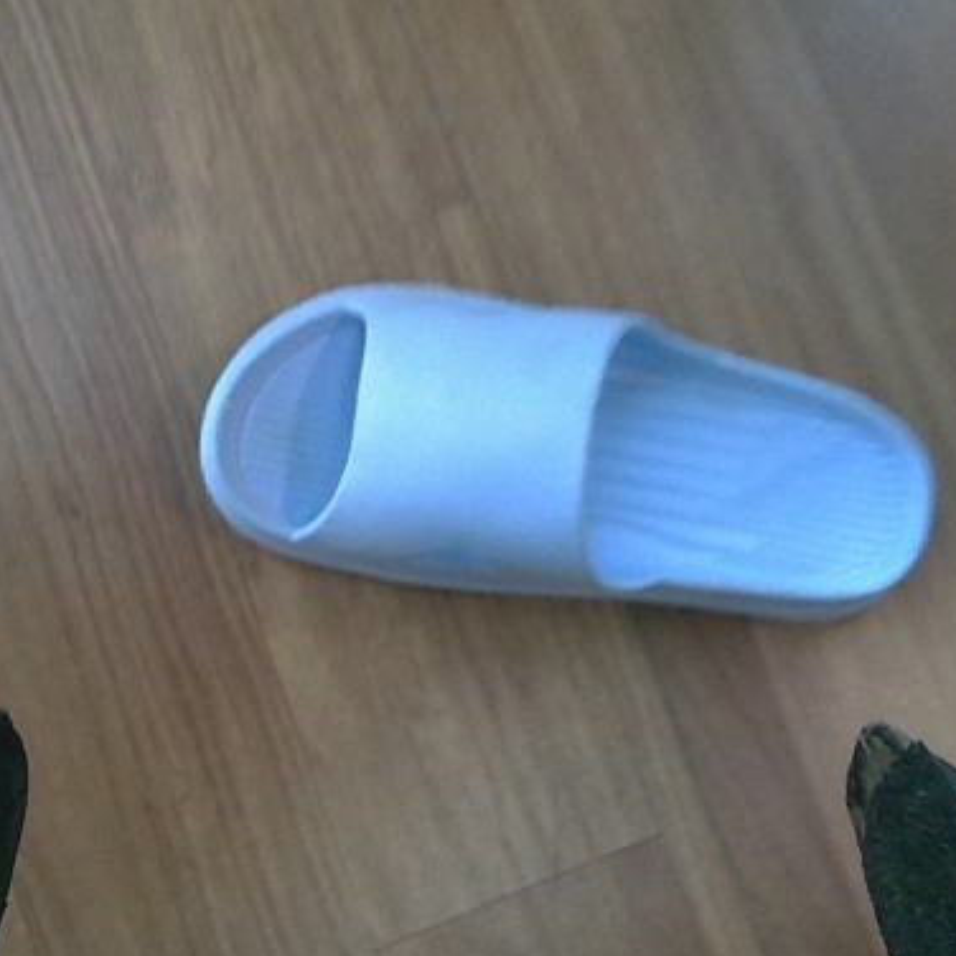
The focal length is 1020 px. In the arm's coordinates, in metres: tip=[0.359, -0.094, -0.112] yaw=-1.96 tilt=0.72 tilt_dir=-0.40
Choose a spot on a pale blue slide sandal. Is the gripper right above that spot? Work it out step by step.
Pale blue slide sandal: pixel (415, 433)
Where the gripper would land: (345, 737)
Error right in the picture ≈ 0.016 m
Error up in the picture ≈ 0.087 m
Picture right, in the arm's axes = (cos(yaw), sin(yaw)) = (cos(-1.96), sin(-1.96)) = (-0.379, -0.925)
Picture up, in the arm's axes = (-sin(yaw), cos(yaw)) = (0.925, -0.379)
Move = error right × picture right + error up × picture up = 0.016 × (-0.379, -0.925) + 0.087 × (0.925, -0.379) = (0.074, -0.048) m
Target = tip + move = (0.359, -0.094) + (0.074, -0.048) = (0.433, -0.142) m
Distance to move = √(0.074² + (-0.048)²) = 0.088 m
Lined up (within 0.02 m)? 0.088 ≥ 0.02, so no
